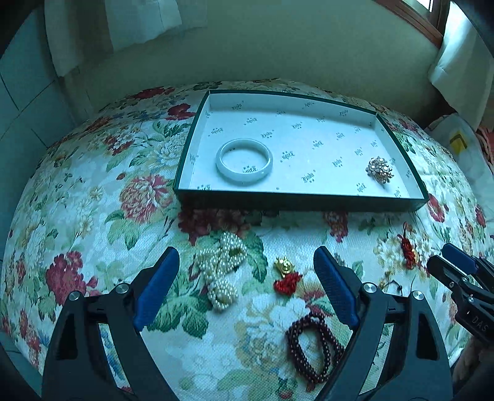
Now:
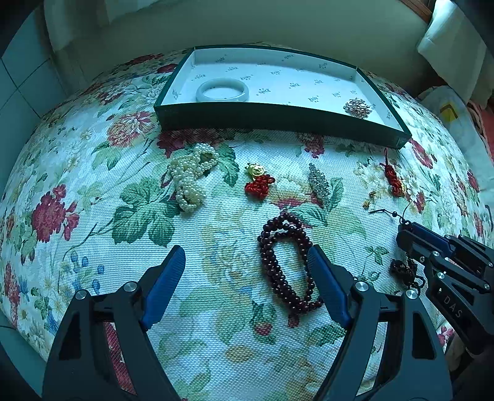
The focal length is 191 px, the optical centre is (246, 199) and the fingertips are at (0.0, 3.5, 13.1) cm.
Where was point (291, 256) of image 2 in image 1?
[313, 341]
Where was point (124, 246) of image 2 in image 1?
[159, 334]
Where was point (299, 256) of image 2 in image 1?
[319, 341]
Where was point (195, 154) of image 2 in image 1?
[224, 251]
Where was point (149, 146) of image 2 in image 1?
[170, 227]
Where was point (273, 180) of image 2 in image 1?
[301, 277]
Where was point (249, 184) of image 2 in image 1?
[279, 282]
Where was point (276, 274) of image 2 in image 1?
[300, 357]
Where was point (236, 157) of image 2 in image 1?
[264, 249]
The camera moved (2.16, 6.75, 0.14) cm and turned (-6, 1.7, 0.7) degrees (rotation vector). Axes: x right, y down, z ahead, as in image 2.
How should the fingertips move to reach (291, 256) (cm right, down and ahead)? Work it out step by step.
Match in image 1: (313, 341)
Lens distortion: too large to triangulate
Estimated depth ≈ 13.8 cm
Right of the camera ≈ 3.4 cm
Down from the camera ≈ 4.4 cm
From the fingertips = (right, down, depth) - fingertips = (3.4, 4.4, 13.8) - (0.0, 3.5, 13.1) = (3.4, 0.9, 0.7) cm
Between the fingers? maybe
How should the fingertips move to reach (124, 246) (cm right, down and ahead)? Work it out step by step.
Match in image 1: (159, 334)
Lens distortion: too large to triangulate
Estimated depth ≈ 13.2 cm
Right of the camera ≈ -10.2 cm
Down from the camera ≈ 3.9 cm
From the fingertips = (right, down, depth) - fingertips = (-10.2, 3.9, 13.2) - (0.0, 3.5, 13.1) = (-10.2, 0.4, 0.1) cm
Between the fingers? no
